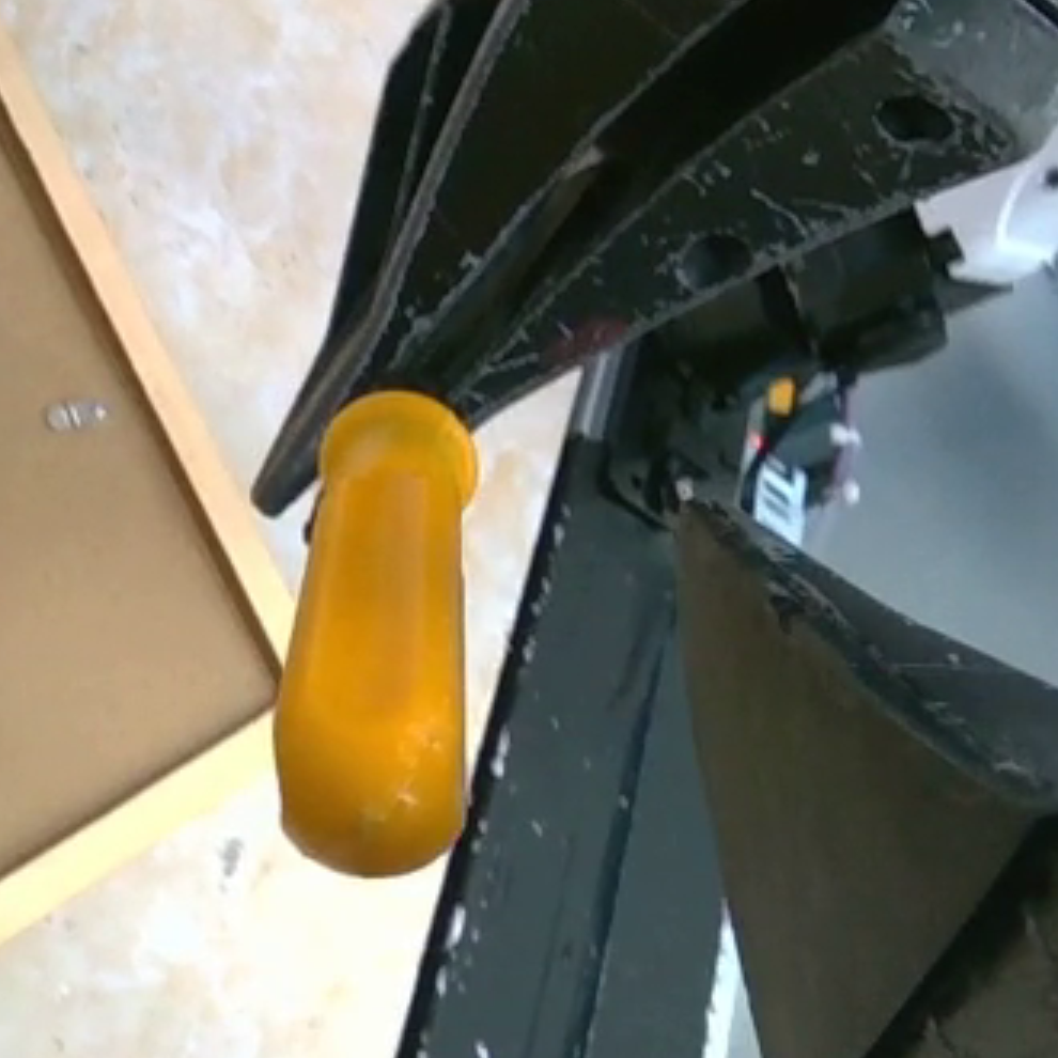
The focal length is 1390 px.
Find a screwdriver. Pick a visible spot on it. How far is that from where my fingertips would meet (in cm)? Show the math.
Where the fingertips would meet: at (330, 539), depth ≈ 14.9 cm
Screwdriver: at (370, 745), depth ≈ 11.3 cm
Ahead = object depth - fingertip depth = 11.3 - 14.9 = -3.6 cm
Right of the fingertips ≈ 0.3 cm
Down from the fingertips ≈ 1.2 cm
Total distance = √(ahead² + right² + down²) = √((-3.6)² + 0.3² + 1.2²) = 3.8 cm
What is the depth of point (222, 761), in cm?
42.5
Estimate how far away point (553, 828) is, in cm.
49.9
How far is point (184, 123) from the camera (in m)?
0.53
